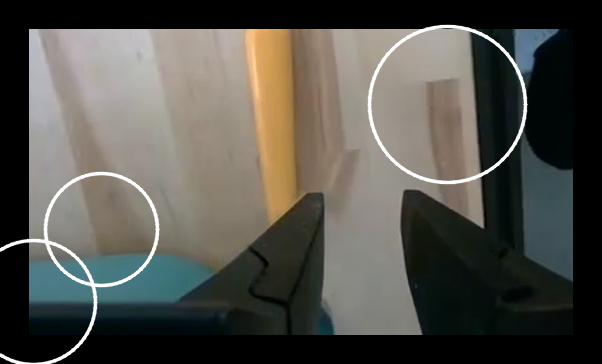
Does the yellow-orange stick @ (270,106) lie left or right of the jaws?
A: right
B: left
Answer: B
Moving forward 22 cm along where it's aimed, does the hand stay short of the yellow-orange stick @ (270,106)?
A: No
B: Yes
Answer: A
